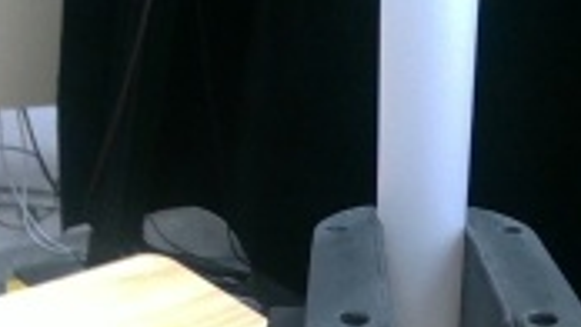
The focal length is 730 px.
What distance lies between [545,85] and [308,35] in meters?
0.516

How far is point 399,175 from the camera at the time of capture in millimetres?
102

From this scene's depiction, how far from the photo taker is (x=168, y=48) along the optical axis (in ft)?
4.959

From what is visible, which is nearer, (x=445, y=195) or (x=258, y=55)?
(x=445, y=195)

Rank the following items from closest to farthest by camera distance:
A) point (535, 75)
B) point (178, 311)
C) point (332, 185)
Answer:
point (178, 311)
point (535, 75)
point (332, 185)

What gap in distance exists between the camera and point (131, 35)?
1.454 m

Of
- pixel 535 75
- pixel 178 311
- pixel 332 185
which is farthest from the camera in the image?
pixel 332 185

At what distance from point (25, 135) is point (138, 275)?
4.595ft

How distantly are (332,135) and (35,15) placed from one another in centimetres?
72.9

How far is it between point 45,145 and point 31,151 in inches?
1.52

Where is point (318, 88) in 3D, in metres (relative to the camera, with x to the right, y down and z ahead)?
(0.059, -0.146, 1.455)

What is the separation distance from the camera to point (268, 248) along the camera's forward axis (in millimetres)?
1605

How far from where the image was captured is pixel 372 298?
0.083 metres

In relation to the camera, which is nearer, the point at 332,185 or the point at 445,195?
the point at 445,195

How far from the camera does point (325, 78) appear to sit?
1439 millimetres

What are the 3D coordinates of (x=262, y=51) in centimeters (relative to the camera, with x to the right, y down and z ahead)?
(-5.6, -23.0, 155.4)

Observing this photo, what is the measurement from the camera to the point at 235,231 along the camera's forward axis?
1.673m

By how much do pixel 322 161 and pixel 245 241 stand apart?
30.7cm

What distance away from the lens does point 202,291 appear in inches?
24.36

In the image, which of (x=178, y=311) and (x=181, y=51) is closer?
(x=178, y=311)

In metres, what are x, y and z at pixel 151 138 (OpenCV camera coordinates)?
(-0.289, -0.049, 1.573)

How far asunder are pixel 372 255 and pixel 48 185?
2.009 metres

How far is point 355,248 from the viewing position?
3.83 inches
